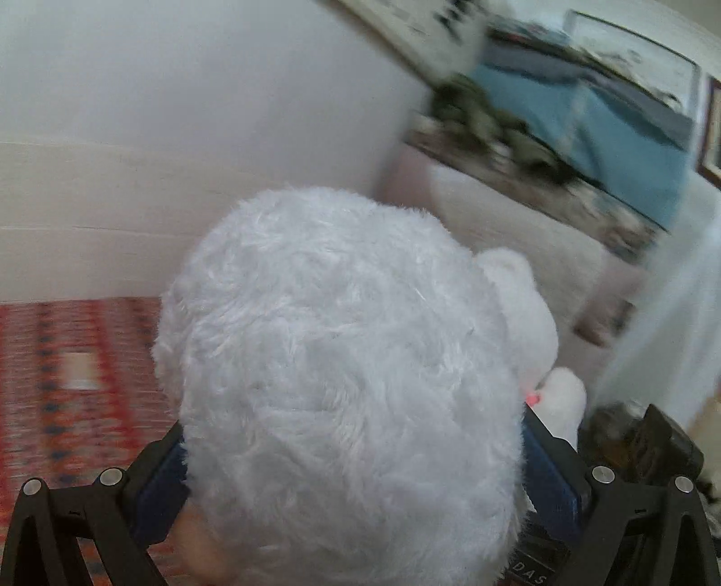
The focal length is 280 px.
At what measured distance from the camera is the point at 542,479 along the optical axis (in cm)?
5.4

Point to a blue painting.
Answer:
(586, 112)

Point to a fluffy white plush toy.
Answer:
(352,360)

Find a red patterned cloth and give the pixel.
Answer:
(67,383)

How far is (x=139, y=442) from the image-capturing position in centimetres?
27.1

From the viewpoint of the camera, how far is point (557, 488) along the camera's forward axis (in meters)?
0.05
